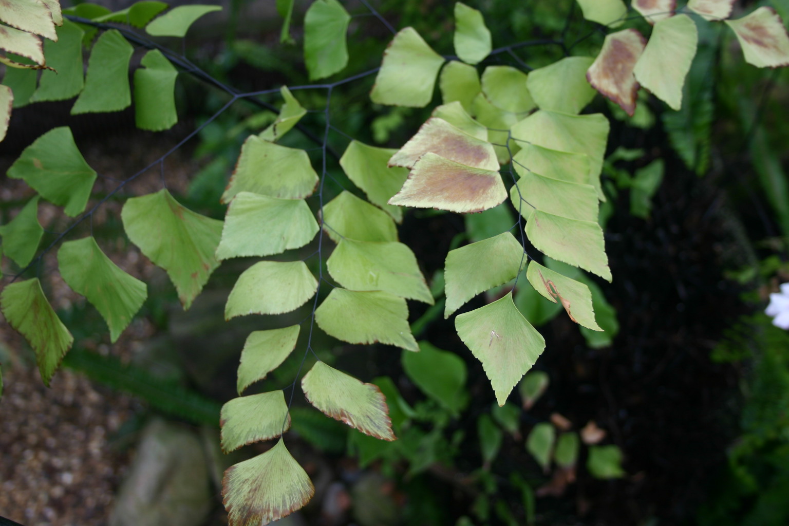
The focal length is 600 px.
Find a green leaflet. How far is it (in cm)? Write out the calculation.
Position in the image: (176, 241)
Opposite edges: (136, 197), (207, 279)
Apparent size = √((207 − 136)² + (279 − 197)²) = 108 px
Real size ≈ 4.2 cm
Depth = focal length × real size / apparent size = 600 × 4.2 / 108 = 23.3 cm
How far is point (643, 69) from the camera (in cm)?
21.6
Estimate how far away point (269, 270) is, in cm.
21.3
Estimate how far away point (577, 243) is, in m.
0.187
